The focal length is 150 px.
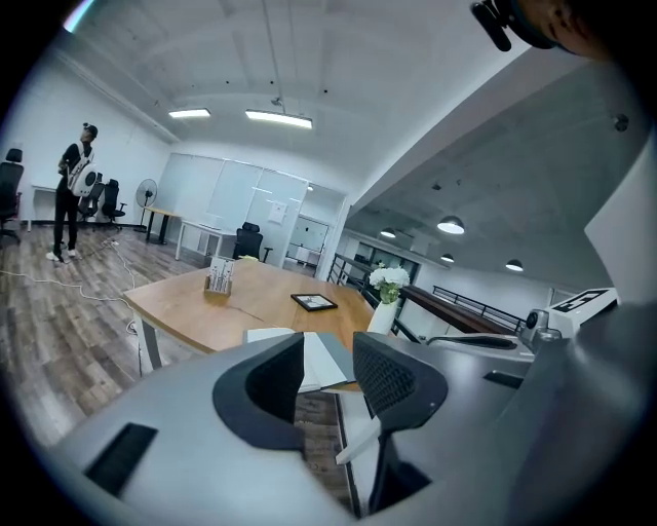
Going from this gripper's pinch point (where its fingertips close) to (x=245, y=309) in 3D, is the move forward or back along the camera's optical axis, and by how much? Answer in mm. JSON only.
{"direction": "forward", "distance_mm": 392}

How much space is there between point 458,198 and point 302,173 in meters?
3.852

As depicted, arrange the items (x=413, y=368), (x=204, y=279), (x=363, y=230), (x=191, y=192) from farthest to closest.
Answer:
(x=363, y=230) → (x=191, y=192) → (x=204, y=279) → (x=413, y=368)

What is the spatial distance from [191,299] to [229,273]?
0.574ft

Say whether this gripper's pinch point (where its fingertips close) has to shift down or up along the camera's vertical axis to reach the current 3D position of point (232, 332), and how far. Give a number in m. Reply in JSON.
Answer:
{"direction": "down", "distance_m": 0.145}

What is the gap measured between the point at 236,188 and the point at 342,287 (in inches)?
141.18

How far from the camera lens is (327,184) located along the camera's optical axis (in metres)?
3.464

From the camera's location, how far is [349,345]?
19.36 inches

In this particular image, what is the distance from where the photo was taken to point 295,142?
3187 mm

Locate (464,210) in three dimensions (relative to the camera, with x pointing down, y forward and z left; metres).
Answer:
(-1.330, 3.216, -3.564)

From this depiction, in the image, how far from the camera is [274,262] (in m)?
3.507

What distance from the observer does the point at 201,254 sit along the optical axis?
125.50 inches

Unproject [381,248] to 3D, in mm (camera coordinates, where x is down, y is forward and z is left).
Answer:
(-440, 5322, -1847)

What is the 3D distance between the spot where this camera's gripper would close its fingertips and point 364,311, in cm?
82.2

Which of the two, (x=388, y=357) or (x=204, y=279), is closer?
(x=388, y=357)

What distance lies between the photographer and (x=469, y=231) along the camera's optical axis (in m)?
3.780

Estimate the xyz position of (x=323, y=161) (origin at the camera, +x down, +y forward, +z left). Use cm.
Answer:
(-239.2, 338.5, 12.8)

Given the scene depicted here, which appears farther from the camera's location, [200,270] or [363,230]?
[363,230]

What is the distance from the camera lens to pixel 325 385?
291 millimetres

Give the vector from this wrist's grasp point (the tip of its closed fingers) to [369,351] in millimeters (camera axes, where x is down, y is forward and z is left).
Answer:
(-1, -31, -15)

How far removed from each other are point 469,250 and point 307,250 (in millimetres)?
5335

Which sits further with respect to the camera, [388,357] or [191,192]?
[191,192]

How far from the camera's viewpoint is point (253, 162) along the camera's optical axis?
10.482ft

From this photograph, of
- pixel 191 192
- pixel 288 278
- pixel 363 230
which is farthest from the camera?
pixel 363 230

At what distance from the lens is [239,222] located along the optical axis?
3.283 m

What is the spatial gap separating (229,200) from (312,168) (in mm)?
2135

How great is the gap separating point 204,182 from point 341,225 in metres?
3.665
